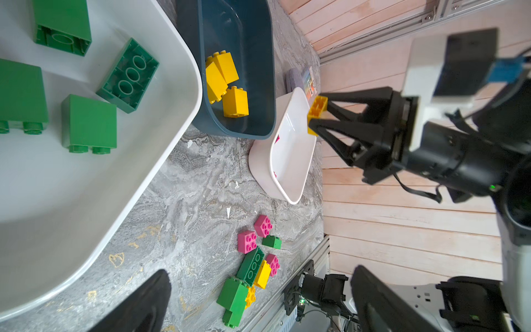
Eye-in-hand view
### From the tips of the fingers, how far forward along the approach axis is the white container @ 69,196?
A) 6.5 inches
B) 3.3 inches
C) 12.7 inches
B

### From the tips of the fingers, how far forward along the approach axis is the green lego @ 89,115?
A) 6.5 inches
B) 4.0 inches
B

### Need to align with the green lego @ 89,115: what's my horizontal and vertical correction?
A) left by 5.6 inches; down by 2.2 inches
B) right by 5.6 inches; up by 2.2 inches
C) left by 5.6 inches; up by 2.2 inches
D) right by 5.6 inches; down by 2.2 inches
C

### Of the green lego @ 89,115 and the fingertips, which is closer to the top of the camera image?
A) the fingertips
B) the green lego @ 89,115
B

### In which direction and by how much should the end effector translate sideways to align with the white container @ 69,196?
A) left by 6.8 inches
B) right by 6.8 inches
A

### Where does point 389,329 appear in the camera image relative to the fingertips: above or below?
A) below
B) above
A

